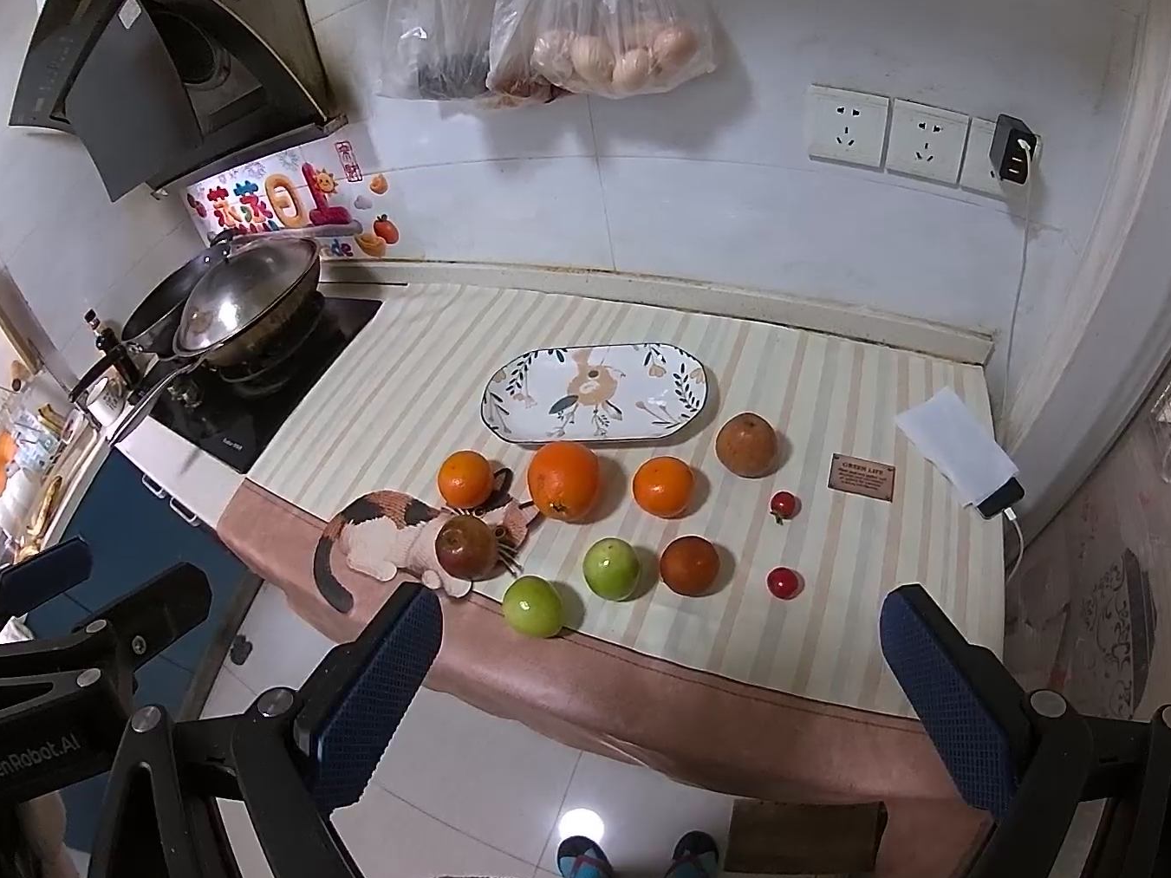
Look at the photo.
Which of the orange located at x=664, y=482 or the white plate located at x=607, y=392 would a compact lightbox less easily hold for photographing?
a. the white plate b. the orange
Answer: a
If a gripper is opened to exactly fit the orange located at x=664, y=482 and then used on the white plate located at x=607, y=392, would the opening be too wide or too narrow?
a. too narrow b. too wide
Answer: a
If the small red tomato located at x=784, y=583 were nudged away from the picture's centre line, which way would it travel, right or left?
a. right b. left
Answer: a
